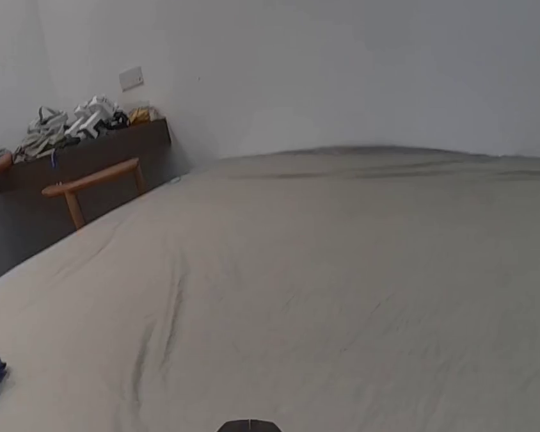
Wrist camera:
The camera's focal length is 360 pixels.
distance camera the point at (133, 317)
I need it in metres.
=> approximately 0.53 metres
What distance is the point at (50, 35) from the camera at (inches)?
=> approximately 73 inches
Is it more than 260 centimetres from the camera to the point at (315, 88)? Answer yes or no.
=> no
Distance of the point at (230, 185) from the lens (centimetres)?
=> approximately 117 centimetres
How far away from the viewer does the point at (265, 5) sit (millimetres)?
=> approximately 1295 millimetres
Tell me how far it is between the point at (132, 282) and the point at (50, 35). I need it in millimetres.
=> approximately 2089 millimetres
